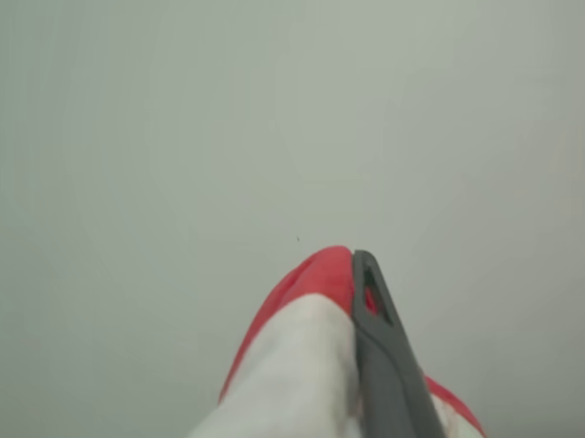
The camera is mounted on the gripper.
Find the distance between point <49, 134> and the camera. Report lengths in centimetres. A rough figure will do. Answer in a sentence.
Relative to the camera, point <49, 134> sits at a depth of 65 cm.
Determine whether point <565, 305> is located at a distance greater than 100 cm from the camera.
No
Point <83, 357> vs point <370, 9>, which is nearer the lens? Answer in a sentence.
Measured from the camera, the closer of point <83, 357> and point <370, 9> is point <370, 9>.
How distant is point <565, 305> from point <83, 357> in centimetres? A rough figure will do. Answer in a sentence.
The Euclidean distance from point <83, 357> to point <565, 305> measures 79 cm.
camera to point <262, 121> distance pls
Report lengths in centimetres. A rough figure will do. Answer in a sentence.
Relative to the camera, point <262, 121> sits at a depth of 61 cm.
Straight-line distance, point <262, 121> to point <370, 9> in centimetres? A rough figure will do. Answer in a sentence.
A string stretched from point <262, 121> to point <370, 9> would measure 22 cm.
